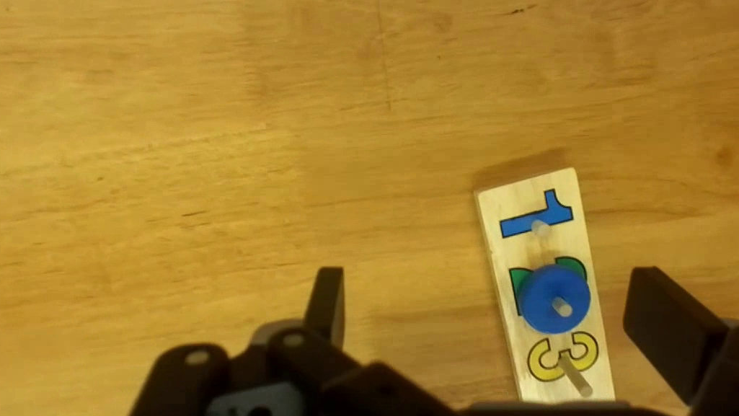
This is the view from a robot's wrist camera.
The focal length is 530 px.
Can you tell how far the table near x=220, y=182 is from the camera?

~27.7 cm.

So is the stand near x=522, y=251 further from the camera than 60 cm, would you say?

No.

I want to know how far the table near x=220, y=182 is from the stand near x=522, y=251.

~16.3 cm.

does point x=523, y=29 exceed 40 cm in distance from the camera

No.

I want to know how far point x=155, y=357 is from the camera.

~29.5 cm.

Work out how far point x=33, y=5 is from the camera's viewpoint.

~25.9 cm.

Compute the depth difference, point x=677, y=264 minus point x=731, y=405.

~20.5 cm.

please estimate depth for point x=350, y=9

~26.1 cm.

